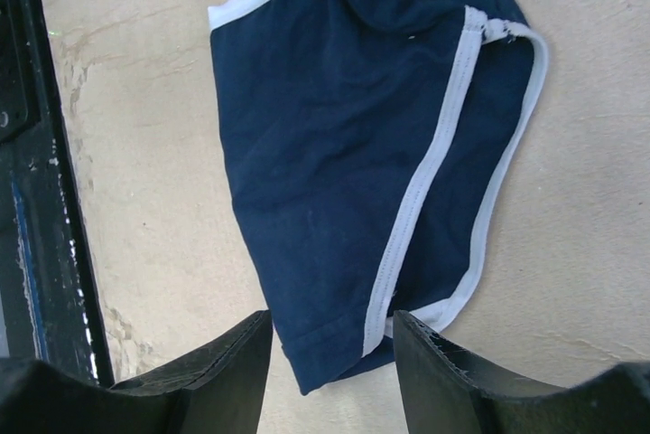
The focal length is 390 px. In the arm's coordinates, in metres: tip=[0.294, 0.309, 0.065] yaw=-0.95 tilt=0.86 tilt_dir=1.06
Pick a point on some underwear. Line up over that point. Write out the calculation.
Underwear: pixel (377, 92)
Spot straight below the gripper: (365, 302)
Gap right in the image ≈ 0.008 m
Gap up in the image ≈ 0.095 m
Image right, in the arm's axes = (cos(yaw), sin(yaw)) = (cos(-0.95), sin(-0.95)) = (0.582, -0.813)
Image up, in the arm's axes = (-sin(yaw), cos(yaw)) = (0.813, 0.582)
Move = gap right × image right + gap up × image up = 0.008 × (0.582, -0.813) + 0.095 × (0.813, 0.582) = (0.082, 0.049) m
Goal = tip + move = (0.294, 0.309) + (0.082, 0.049) = (0.376, 0.358) m
Length of the move = √(0.082² + 0.049²) = 0.096 m
Lined up to begin with (within 0.02 m)? 0.096 ≥ 0.02, so no
